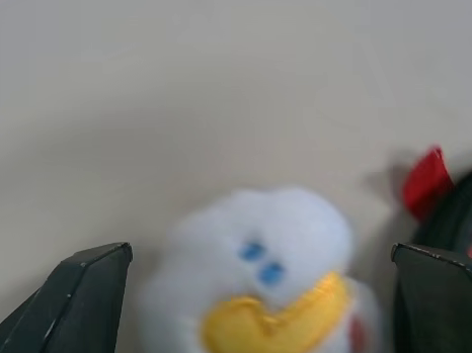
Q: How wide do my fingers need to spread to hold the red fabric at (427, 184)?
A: 1.4 cm
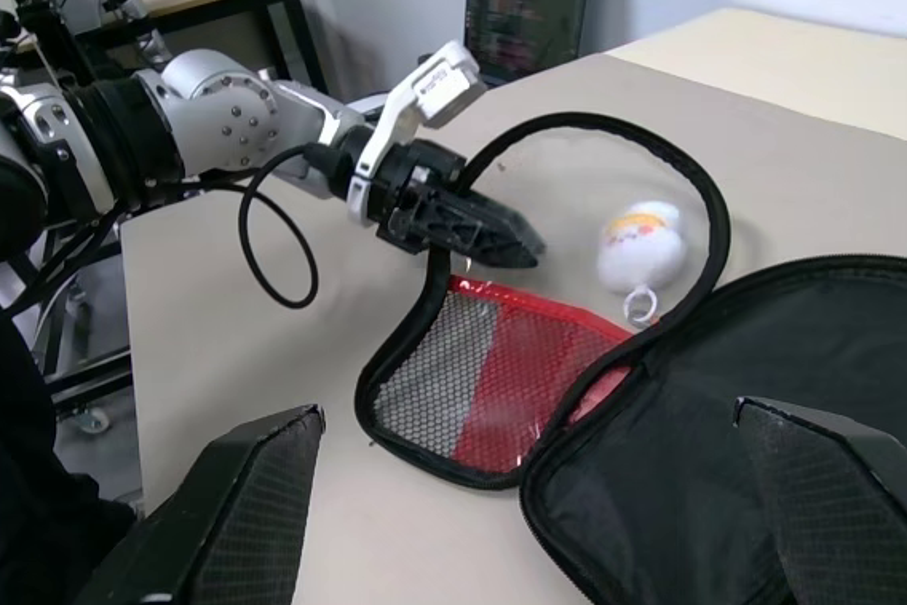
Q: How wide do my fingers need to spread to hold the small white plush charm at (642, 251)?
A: 5.2 cm
